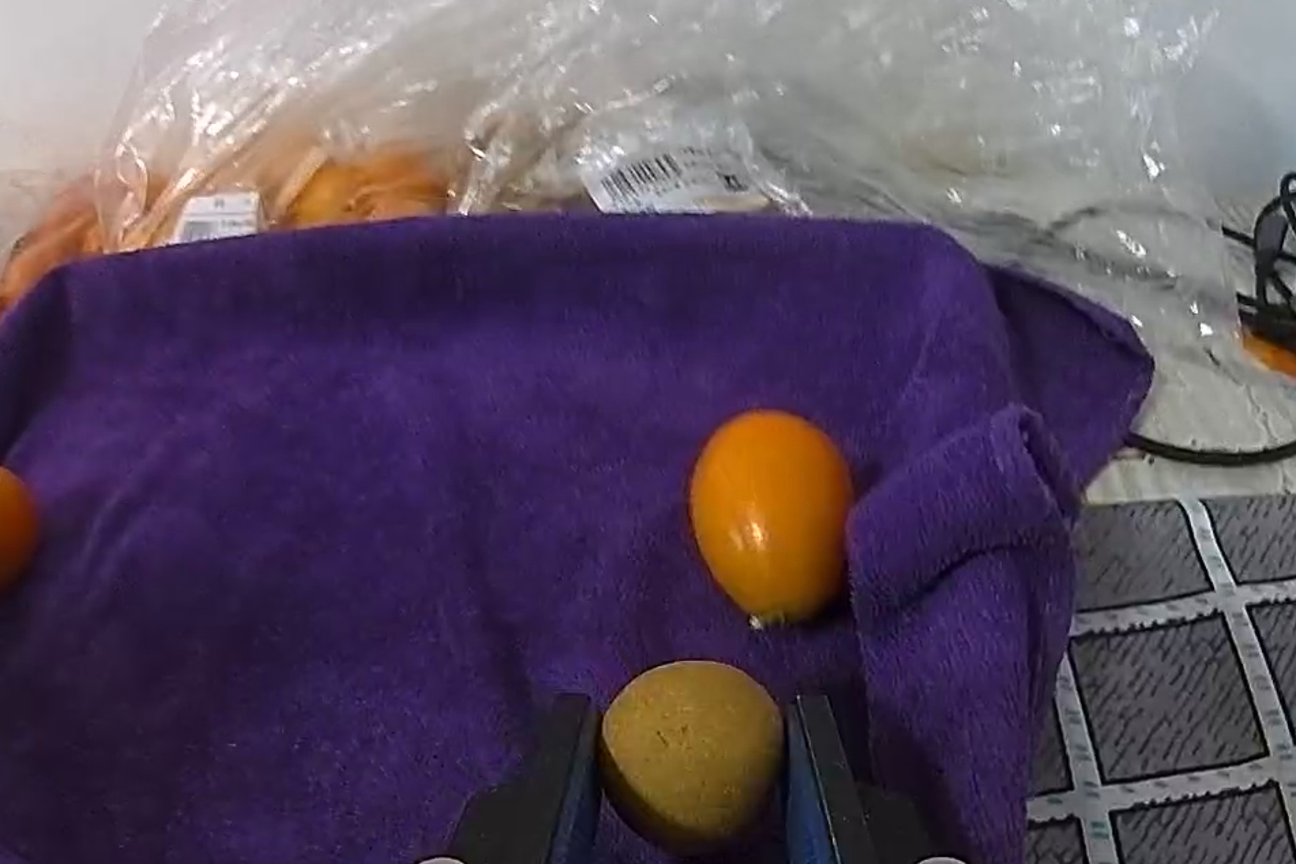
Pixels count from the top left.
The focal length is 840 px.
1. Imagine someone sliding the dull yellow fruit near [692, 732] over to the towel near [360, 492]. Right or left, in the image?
left
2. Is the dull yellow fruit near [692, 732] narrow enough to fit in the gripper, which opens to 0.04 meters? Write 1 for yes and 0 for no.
1
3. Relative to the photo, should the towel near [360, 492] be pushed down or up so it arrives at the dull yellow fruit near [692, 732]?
down
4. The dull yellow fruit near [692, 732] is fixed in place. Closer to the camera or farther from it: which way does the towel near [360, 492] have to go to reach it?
closer
